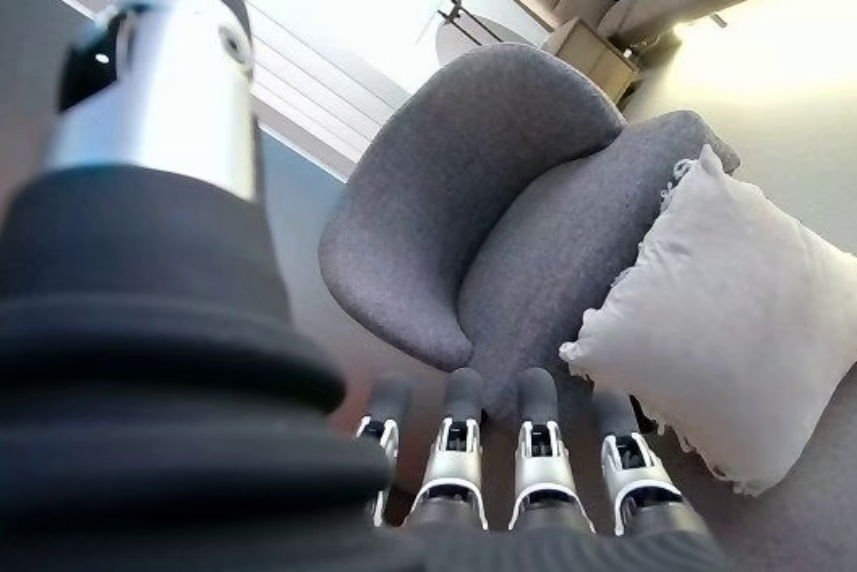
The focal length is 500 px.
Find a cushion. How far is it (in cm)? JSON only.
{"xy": [736, 323], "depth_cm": 67.7}
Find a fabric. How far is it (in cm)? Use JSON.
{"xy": [603, 224], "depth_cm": 80.1}
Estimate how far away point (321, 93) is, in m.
2.004
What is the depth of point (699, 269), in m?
0.684
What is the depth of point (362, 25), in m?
1.975
